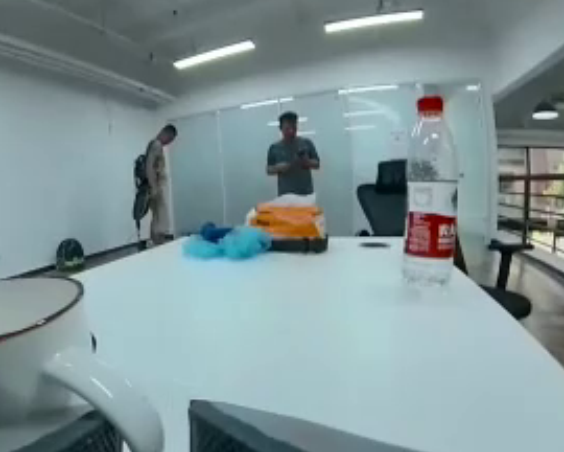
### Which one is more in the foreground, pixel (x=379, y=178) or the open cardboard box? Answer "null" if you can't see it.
null

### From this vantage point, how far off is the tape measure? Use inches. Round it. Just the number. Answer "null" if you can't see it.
null

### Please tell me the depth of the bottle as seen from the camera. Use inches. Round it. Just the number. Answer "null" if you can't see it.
16

